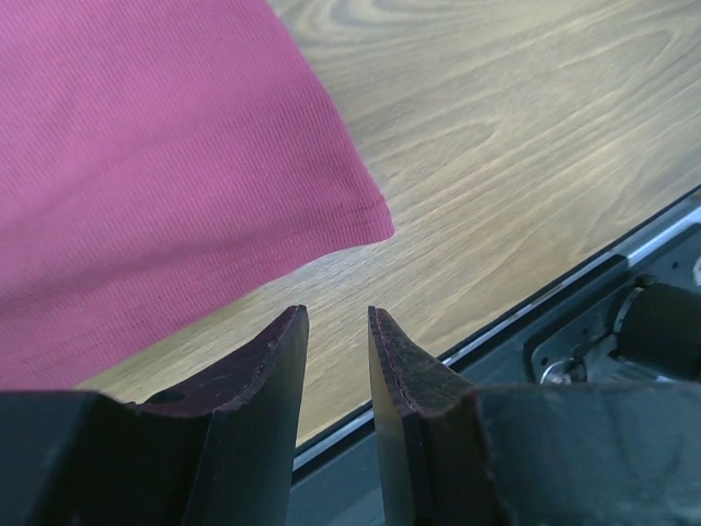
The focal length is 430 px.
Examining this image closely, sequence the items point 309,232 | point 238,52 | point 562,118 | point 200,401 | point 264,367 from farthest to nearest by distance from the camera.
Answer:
point 562,118 → point 309,232 → point 238,52 → point 264,367 → point 200,401

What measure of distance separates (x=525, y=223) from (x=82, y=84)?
0.230 m

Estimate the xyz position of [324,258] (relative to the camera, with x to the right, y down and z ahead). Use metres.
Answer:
(-0.014, -0.005, 0.208)

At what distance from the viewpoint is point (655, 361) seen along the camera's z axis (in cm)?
28.4

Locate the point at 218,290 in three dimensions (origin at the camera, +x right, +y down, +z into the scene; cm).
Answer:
(-6.0, 1.0, 19.0)

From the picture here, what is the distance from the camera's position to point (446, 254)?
239 mm

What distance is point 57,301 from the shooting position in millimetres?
164

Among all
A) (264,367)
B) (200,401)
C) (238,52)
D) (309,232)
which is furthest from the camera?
(309,232)

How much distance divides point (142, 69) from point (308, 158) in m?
0.072

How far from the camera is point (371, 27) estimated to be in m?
0.189

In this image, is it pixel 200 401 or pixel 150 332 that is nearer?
pixel 200 401

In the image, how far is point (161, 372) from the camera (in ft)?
0.619

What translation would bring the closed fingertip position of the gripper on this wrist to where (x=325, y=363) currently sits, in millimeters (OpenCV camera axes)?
(-9, 33, 74)

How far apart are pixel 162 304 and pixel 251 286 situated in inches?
1.50

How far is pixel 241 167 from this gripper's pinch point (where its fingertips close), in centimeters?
7.9

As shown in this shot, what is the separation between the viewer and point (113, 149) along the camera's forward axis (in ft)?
0.522

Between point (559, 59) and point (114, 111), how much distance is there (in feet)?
0.743

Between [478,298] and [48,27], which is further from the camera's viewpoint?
[478,298]

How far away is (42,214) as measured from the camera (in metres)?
0.155

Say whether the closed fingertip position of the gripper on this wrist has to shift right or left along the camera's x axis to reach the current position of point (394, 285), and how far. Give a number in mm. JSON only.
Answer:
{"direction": "right", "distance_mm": 28}

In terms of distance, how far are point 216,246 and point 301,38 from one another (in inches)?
3.71

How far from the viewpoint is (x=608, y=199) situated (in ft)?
0.936

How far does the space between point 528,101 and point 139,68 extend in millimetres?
194

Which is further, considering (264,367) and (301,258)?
(301,258)

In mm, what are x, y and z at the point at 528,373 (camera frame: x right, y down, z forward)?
(121, 72, 295)

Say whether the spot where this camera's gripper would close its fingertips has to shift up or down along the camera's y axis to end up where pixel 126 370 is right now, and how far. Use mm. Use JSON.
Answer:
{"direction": "down", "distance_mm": 27}

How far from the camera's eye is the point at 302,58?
0.588ft
